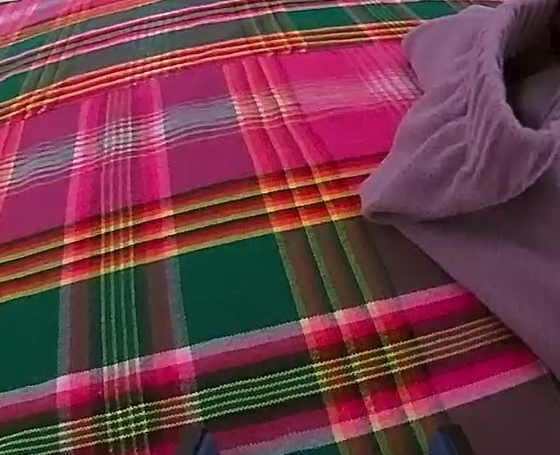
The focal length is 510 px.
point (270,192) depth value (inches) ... 7.5
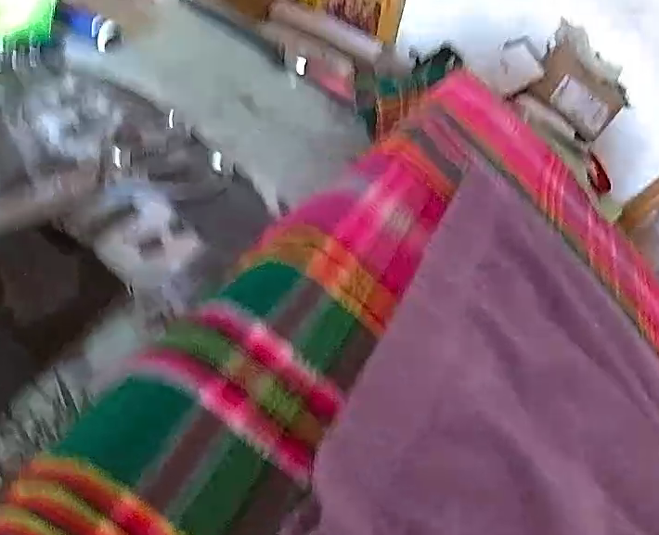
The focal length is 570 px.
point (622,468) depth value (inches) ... 10.1
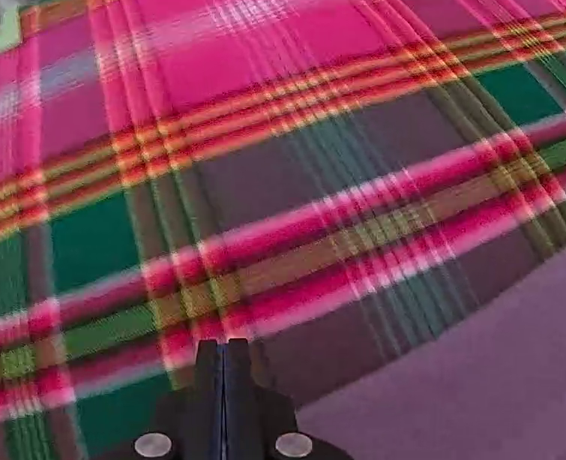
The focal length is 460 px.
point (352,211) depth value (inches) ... 6.4
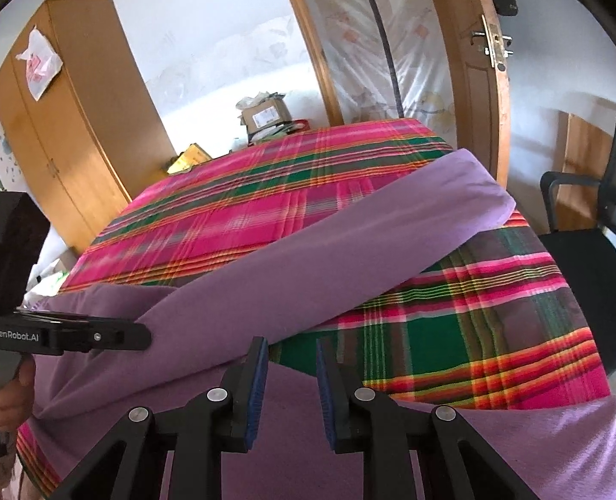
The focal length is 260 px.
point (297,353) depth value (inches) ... 6.1
